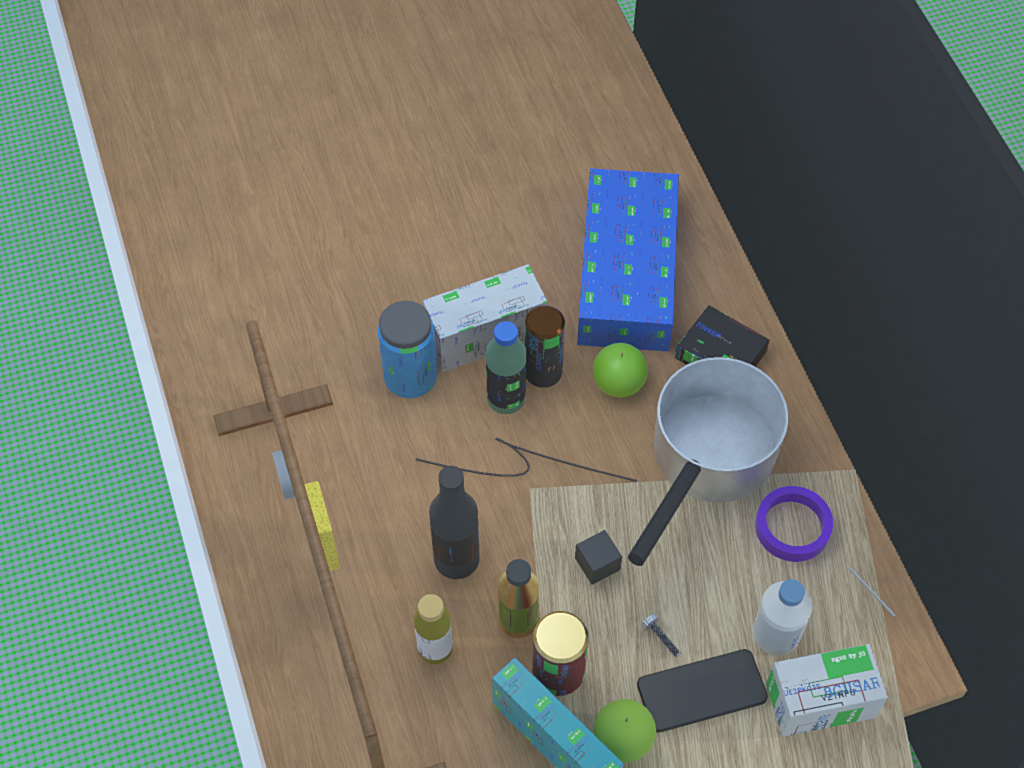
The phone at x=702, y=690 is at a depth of 2.0 m.
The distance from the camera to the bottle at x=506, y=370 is 2.1 m.
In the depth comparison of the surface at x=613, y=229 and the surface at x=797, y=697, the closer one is the surface at x=797, y=697.
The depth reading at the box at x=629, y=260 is 2.3 m.
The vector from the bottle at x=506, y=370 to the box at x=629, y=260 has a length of 0.3 m.
